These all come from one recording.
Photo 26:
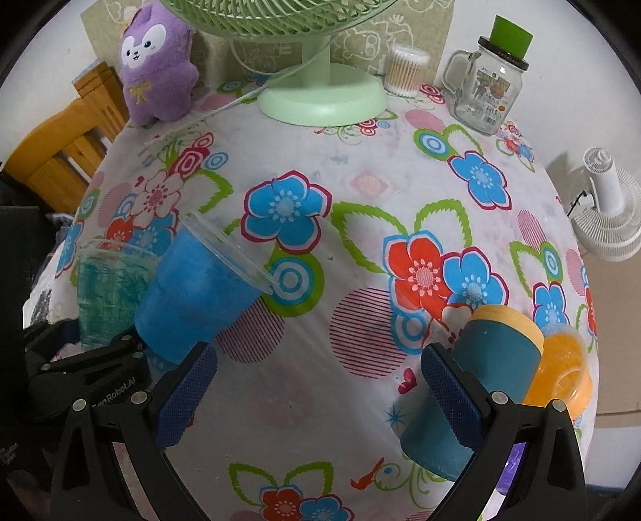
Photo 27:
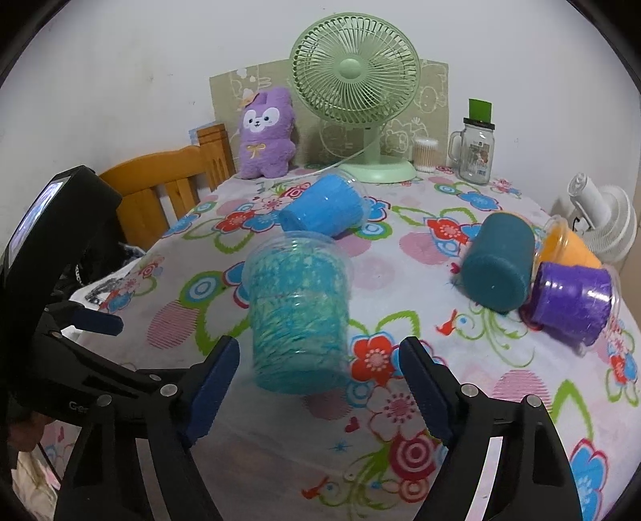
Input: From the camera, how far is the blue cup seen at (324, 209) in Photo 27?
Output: 23.9cm
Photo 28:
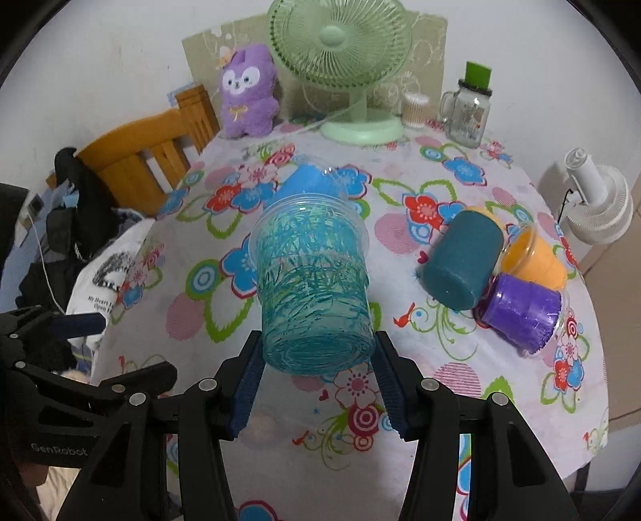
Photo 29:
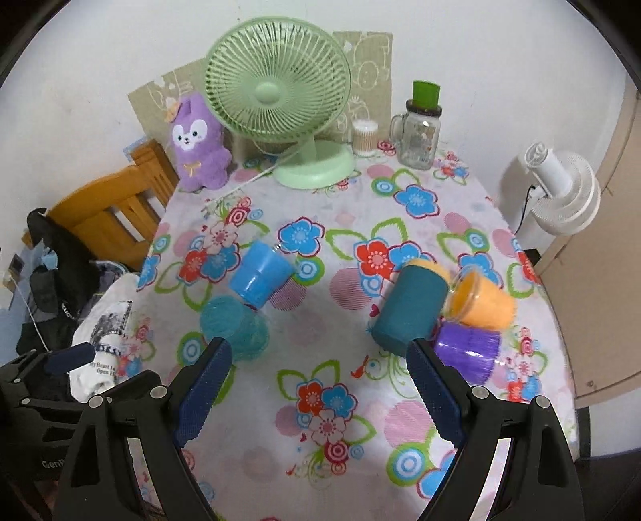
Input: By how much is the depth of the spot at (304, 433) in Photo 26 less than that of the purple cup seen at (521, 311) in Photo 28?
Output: 2.2cm
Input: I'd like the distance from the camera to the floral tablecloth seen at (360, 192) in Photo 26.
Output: 20.8cm
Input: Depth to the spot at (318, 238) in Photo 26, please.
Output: 19.2cm
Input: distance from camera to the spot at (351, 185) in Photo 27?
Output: 24.9cm
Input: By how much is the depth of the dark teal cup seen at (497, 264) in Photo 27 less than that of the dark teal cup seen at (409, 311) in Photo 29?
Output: 9.9cm
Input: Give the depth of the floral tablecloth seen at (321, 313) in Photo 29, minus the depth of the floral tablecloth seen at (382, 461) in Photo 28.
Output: 15.9cm
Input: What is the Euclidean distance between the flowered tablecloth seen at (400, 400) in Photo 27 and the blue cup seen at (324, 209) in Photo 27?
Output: 18.4cm
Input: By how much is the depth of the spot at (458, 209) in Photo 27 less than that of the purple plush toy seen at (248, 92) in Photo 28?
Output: 5.7cm
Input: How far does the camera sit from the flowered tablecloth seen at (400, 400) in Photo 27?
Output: 13.2cm
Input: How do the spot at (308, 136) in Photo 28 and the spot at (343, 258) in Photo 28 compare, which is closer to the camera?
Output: the spot at (343, 258) in Photo 28
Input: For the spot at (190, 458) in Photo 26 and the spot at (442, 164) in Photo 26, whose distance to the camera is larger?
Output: the spot at (442, 164) in Photo 26
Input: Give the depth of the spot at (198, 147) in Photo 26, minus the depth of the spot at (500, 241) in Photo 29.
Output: -10.8cm
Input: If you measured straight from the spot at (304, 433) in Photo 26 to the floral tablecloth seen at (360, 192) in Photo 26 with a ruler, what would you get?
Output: 19.7cm
